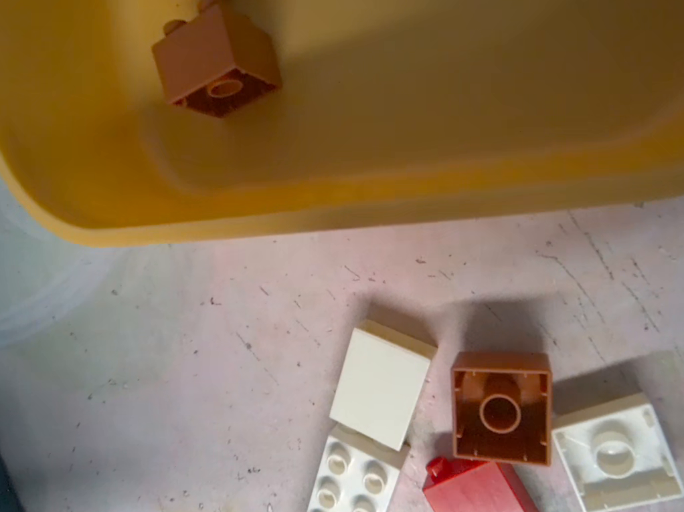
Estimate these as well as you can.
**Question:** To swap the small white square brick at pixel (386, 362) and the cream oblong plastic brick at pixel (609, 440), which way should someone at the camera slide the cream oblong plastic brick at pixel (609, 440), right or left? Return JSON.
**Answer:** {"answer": "left"}

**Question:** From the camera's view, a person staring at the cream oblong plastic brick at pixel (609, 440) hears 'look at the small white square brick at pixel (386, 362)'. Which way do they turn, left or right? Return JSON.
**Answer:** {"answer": "left"}

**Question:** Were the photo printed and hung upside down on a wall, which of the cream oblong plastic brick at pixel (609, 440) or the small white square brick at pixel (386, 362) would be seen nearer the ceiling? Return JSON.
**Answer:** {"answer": "the cream oblong plastic brick"}

